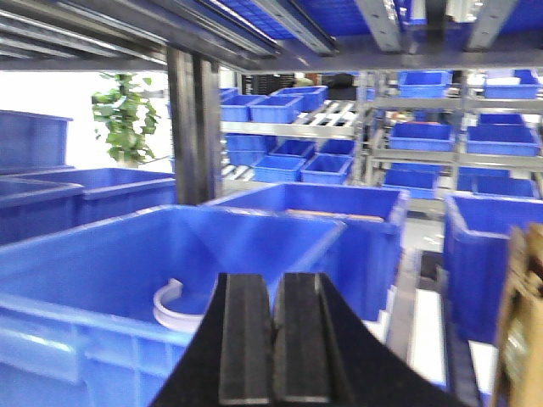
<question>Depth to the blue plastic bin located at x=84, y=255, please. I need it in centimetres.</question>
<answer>The camera is 53.5 centimetres from the blue plastic bin located at x=84, y=255.</answer>
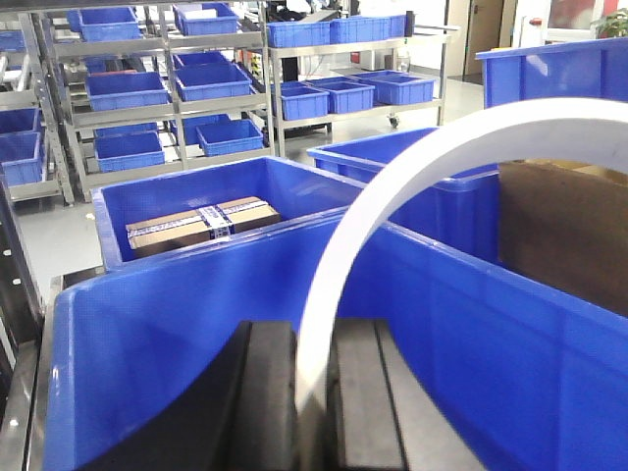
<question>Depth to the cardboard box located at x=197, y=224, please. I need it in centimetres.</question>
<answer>The camera is 80.5 centimetres from the cardboard box located at x=197, y=224.</answer>
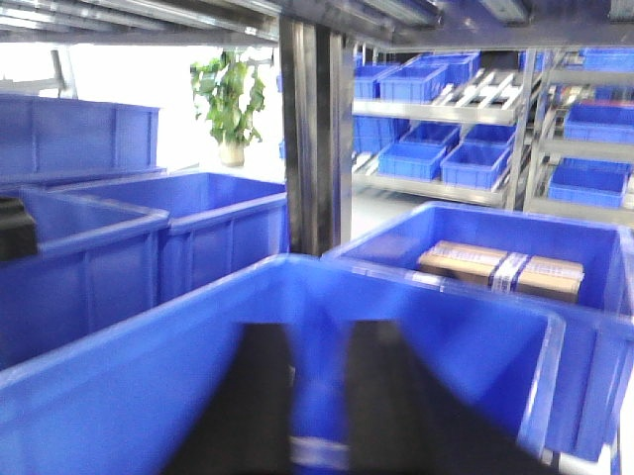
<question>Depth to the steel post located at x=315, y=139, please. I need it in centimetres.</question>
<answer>The camera is 87.2 centimetres from the steel post located at x=315, y=139.</answer>
